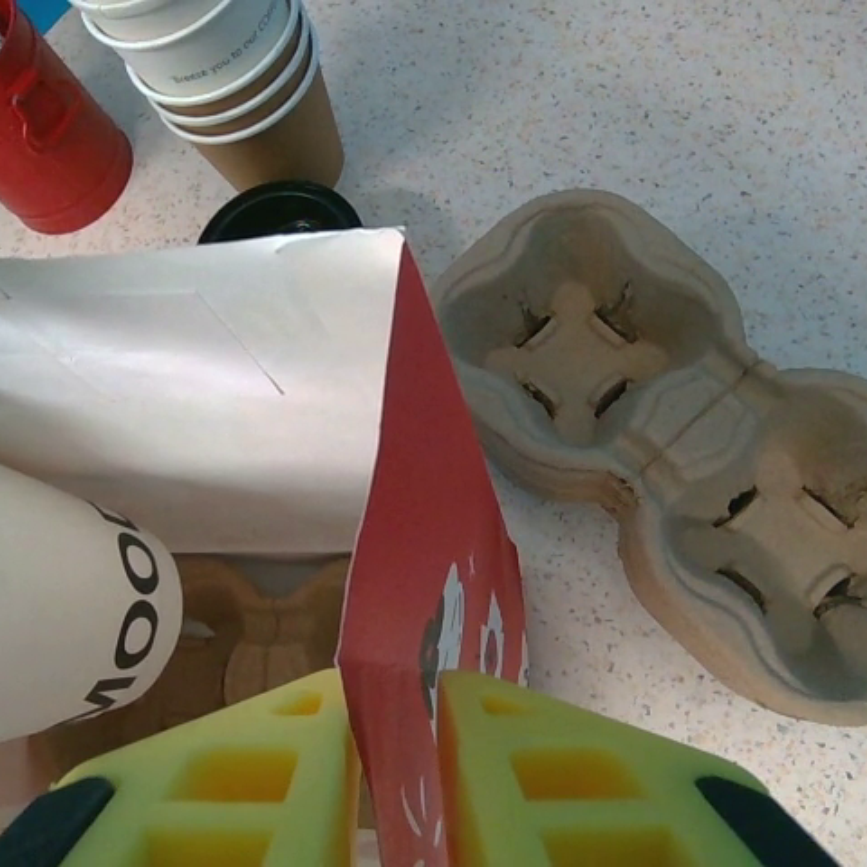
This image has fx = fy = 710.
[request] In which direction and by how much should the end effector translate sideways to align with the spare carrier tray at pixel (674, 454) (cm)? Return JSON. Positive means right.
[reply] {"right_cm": 9.6}
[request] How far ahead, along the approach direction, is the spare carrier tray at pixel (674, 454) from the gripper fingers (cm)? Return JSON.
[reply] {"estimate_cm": 14.7}
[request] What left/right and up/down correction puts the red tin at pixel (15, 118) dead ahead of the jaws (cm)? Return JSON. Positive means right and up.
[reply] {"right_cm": -20.6, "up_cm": 6.1}
